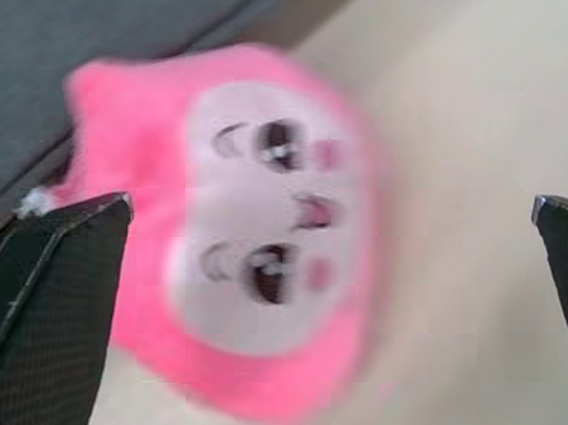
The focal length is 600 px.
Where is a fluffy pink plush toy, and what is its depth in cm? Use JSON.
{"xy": [243, 163], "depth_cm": 13.5}
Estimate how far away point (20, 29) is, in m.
0.16
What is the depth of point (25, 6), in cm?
16.7
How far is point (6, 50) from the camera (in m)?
0.16
